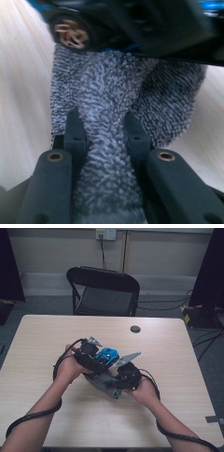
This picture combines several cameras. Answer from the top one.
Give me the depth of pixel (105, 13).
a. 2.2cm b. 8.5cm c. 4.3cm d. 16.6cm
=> b. 8.5cm
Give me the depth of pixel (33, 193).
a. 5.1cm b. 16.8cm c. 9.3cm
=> a. 5.1cm
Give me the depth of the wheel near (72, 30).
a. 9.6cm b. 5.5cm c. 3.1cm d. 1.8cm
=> a. 9.6cm
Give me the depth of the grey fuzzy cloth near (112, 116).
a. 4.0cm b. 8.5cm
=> b. 8.5cm
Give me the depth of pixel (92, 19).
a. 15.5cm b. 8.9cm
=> b. 8.9cm
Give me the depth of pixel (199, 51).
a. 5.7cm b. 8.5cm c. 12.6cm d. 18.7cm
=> b. 8.5cm
